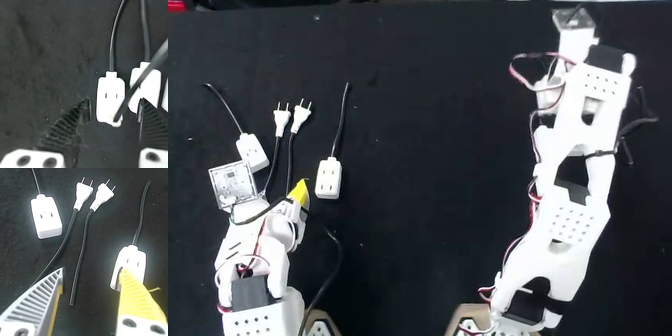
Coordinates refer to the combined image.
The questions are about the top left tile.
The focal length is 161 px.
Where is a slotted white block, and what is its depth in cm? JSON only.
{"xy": [110, 95], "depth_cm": 18.3}
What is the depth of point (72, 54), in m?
0.181
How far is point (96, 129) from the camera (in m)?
0.205
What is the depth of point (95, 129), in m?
0.205
